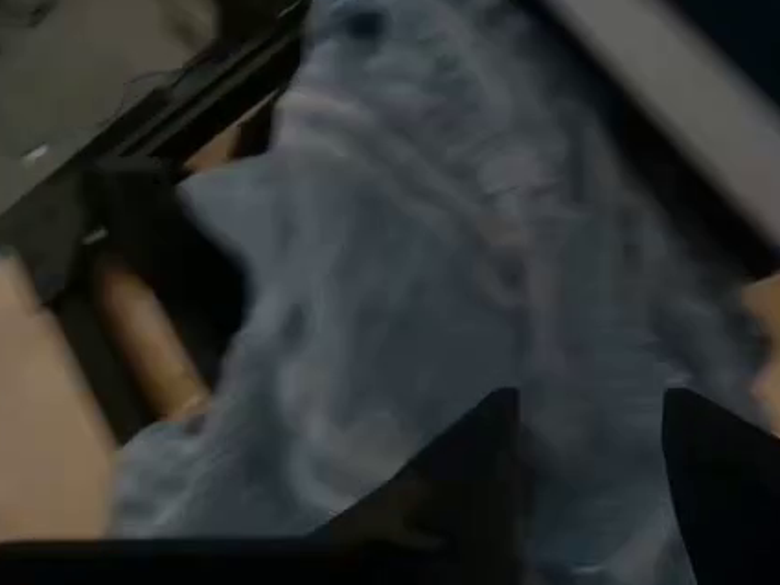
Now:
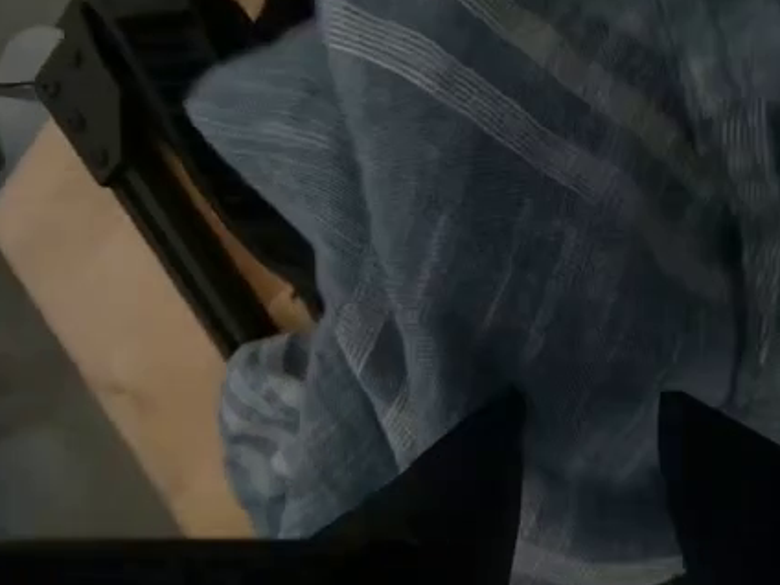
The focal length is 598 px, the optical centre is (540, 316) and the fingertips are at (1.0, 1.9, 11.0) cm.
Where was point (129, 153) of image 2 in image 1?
[77, 283]
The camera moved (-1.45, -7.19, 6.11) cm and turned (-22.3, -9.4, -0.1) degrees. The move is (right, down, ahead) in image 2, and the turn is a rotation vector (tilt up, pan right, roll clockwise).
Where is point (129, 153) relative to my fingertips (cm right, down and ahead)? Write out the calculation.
Match in image 1: (77, 283)
Lens distortion: small
Corrected for the turn = (77, 283) rotated by (22.3, 9.4, 0.1) degrees = (183, 48)
Shift in y = 48 − 153 = -105 px
Pixels from centre = 48 − 316 = -268 px
Depth = (focal length × move down − pixels from centre × move ahead) / shift = (598 × (-7.19) − (-268) × 6.11) / (-105) = (-4299.62 − (-1637.48)) / (-105) = -2662.14 / (-105) = 25.4 cm
Right of the camera ≈ -17.7 cm
Down from the camera ≈ -7.0 cm
From the fingertips = (right, down, depth) − fingertips = (-17.7, -7.0, 25.4) − (1.0, 1.9, 11.0) = (-18.7, -8.9, 14.4) cm
Would the fingertips close on that exact spot? no
